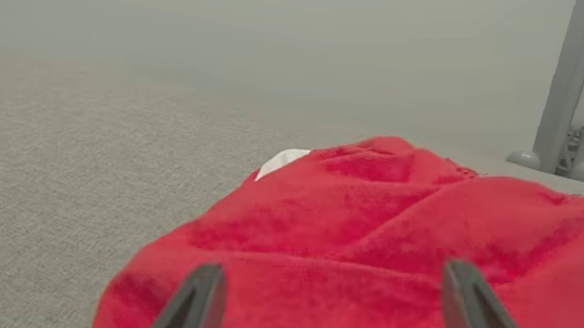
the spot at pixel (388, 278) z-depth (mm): 151
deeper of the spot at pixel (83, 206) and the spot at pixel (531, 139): spot at pixel (531, 139)
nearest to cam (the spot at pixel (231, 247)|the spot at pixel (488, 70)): spot at pixel (231, 247)
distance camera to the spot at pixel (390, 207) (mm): 172
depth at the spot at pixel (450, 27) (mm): 606
